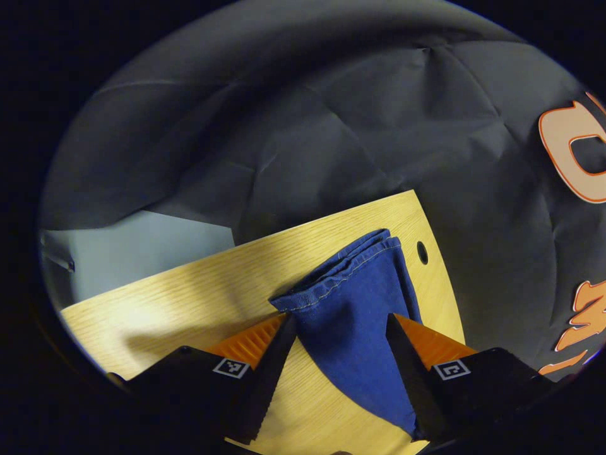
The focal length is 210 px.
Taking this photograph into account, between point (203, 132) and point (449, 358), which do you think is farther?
point (203, 132)

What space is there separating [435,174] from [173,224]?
1046 millimetres

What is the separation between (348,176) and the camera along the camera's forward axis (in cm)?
55.4

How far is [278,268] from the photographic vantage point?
18.3cm

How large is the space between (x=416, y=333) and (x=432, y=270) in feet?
1.265

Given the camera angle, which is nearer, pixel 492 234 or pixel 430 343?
pixel 430 343

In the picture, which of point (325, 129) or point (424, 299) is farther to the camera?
point (325, 129)

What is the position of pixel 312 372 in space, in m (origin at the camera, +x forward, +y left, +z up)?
(0.151, 0.000, -0.160)

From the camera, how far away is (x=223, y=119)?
0.366m

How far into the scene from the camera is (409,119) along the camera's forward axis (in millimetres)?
372

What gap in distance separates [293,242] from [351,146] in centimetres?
41.0

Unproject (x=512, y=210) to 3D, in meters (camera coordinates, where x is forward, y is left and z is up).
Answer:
(0.269, -0.468, 0.051)

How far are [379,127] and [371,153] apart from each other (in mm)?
87

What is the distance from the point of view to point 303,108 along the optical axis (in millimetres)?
424

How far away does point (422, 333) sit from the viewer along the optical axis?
0.304 ft

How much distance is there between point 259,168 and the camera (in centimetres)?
61.7

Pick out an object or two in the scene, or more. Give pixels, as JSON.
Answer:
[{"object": "table", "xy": [190, 303]}, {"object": "jeans", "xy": [354, 329]}]

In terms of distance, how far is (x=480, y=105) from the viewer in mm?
231
